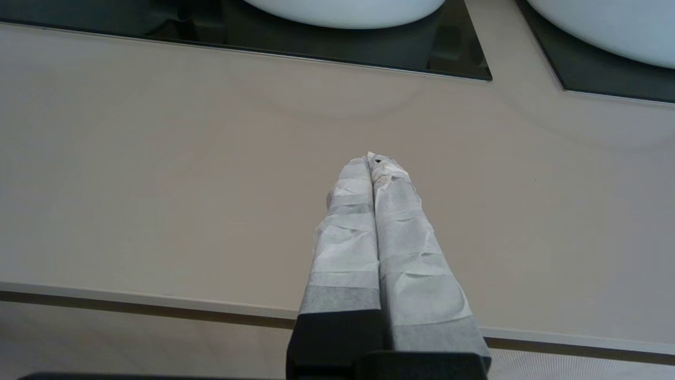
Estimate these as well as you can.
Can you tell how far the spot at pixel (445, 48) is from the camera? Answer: 17.4 inches.
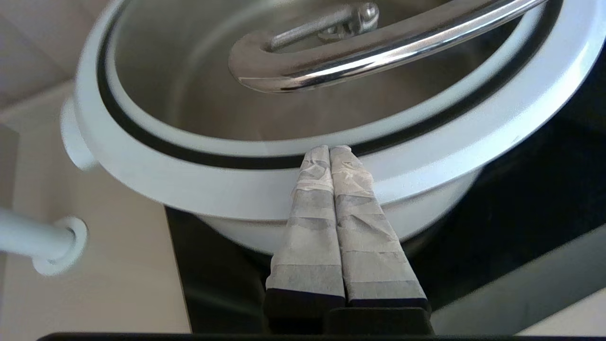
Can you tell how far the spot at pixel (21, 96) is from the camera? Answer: 15.5 inches.
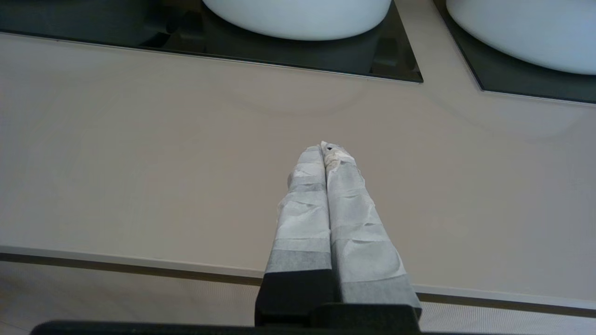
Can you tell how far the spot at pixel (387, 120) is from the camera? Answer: 14.1 inches.
